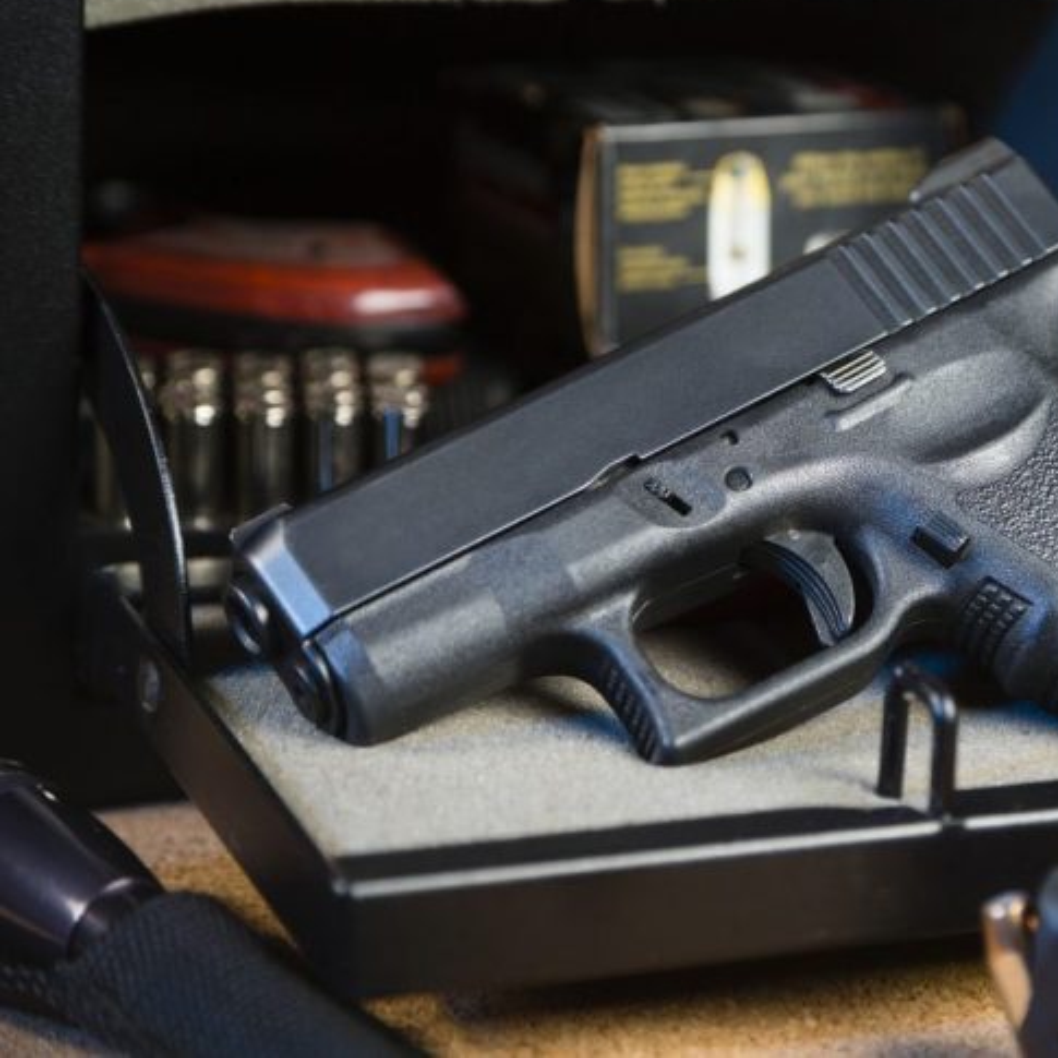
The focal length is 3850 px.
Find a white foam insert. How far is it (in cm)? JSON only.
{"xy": [609, 786], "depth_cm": 57.2}
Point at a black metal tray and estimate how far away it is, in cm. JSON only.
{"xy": [731, 858], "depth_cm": 55.6}
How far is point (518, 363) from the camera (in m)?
0.743
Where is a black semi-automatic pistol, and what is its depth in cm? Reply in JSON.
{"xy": [821, 491], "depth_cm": 59.6}
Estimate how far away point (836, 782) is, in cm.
57.9
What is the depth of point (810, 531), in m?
0.600
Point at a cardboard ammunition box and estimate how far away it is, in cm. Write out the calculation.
Location: (662, 190)
Edges: (461, 234), (958, 125)
Apparent size = √((958 − 461)² + (234 − 125)²) = 509 px
Actual size ≈ 9.5 cm
Distance = focal length × actual size ÷ apparent size = 3850 × 9.5 ÷ 509 = 71.9 cm
